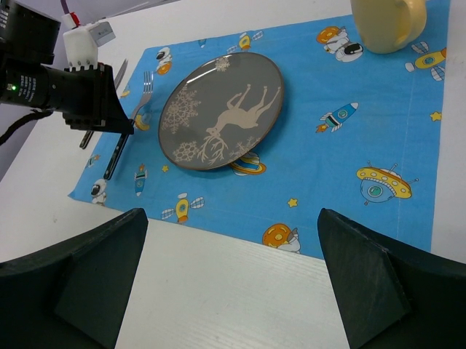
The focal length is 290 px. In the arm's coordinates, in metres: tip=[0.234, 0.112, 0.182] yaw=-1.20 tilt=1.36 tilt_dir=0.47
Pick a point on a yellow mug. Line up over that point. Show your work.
Yellow mug: at (389, 25)
Spot straight below the gripper: (309, 268)
Gap right in the image ≈ 0.132 m
Gap up in the image ≈ 0.248 m
Image right, in the arm's axes = (cos(yaw), sin(yaw)) = (cos(-1.20), sin(-1.20)) = (0.362, -0.932)
Image up, in the arm's axes = (-sin(yaw), cos(yaw)) = (0.932, 0.362)
Move = gap right × image right + gap up × image up = 0.132 × (0.362, -0.932) + 0.248 × (0.932, 0.362) = (0.279, -0.033) m
Goal = tip + move = (0.234, 0.112) + (0.279, -0.033) = (0.513, 0.079) m
Distance to move = √(0.279² + (-0.033)²) = 0.281 m
Lined up to begin with (within 0.02 m)? 0.281 ≥ 0.02, so no
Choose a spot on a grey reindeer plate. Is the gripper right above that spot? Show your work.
Grey reindeer plate: at (223, 108)
Spot straight below the gripper: (309, 268)
Gap right in the image ≈ -0.099 m
Gap up in the image ≈ 0.245 m
Image right, in the arm's axes = (cos(yaw), sin(yaw)) = (cos(-1.20), sin(-1.20)) = (0.362, -0.932)
Image up, in the arm's axes = (-sin(yaw), cos(yaw)) = (0.932, 0.362)
Move = gap right × image right + gap up × image up = -0.099 × (0.362, -0.932) + 0.245 × (0.932, 0.362) = (0.193, 0.181) m
Goal = tip + move = (0.234, 0.112) + (0.193, 0.181) = (0.427, 0.293) m
Distance to move = √(0.193² + 0.181²) = 0.265 m
Lined up (within 0.02 m)? 0.265 ≥ 0.02, so no
